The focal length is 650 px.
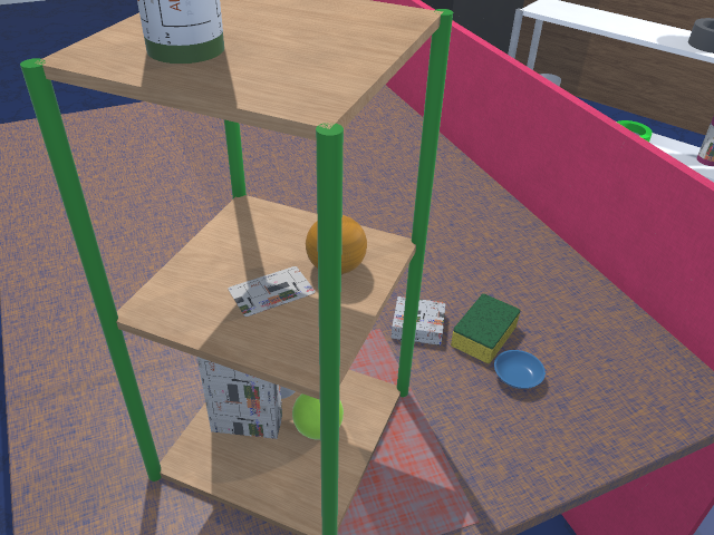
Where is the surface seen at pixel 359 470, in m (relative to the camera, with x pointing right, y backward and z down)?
(0.004, -0.883, 0.276)

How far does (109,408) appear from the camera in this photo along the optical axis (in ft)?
3.177

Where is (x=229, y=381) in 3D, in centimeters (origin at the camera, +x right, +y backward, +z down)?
(-16.7, -85.0, 14.9)

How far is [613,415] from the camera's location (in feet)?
3.227

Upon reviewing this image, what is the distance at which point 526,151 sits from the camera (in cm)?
136.5

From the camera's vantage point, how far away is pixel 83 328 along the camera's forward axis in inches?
43.13

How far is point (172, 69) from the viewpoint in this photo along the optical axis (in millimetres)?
515

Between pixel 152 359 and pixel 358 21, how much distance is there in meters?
0.663

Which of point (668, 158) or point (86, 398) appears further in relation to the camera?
point (668, 158)

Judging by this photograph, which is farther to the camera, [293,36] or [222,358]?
[222,358]

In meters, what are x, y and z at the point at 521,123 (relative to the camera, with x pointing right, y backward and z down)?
(0.342, -1.356, -0.301)

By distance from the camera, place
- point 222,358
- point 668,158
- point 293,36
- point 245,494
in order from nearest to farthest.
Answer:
point 293,36
point 222,358
point 245,494
point 668,158

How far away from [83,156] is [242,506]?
102.3 cm

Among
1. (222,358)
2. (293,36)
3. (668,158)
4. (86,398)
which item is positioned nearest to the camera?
(293,36)

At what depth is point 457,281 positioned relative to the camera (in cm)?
121.6

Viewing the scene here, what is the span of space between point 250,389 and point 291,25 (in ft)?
1.535

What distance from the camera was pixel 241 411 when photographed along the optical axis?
888 millimetres

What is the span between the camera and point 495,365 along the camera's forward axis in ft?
3.374

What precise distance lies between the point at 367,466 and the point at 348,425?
68 millimetres

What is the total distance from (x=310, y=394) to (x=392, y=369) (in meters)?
0.421

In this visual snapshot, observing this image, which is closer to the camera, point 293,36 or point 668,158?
point 293,36

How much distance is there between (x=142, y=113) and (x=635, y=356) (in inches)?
52.10

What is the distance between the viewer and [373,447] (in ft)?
2.994
